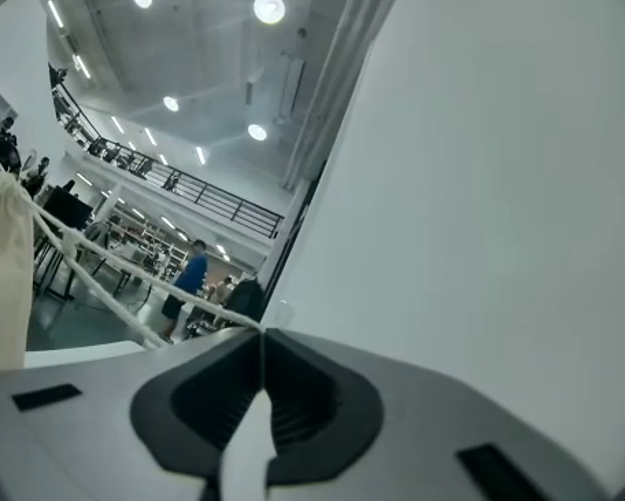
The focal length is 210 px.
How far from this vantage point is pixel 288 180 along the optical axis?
681.6 cm

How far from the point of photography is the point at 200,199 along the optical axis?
624.3 cm

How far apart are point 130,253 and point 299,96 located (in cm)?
548.8

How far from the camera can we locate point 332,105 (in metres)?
3.688

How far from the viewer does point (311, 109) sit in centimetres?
392.4

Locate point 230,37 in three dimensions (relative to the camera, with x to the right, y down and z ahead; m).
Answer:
(-1.760, -5.302, 3.274)

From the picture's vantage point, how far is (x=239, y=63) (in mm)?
3956

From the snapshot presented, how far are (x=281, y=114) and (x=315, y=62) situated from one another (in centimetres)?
164.7

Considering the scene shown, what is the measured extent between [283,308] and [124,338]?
2.747 metres

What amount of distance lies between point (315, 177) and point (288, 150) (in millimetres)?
1626

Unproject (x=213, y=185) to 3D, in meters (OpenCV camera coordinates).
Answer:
(-3.370, -2.195, 6.272)

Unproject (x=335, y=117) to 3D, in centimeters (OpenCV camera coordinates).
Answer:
(55.8, -265.9, 372.8)

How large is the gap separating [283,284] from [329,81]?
13.215ft

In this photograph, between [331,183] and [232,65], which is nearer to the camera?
[331,183]

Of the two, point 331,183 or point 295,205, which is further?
point 295,205

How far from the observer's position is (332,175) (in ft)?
4.035

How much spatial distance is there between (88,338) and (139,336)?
2.808 ft

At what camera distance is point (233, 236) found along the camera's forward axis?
6.047 m

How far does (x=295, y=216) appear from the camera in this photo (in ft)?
18.678

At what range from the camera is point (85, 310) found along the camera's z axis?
69.62 inches
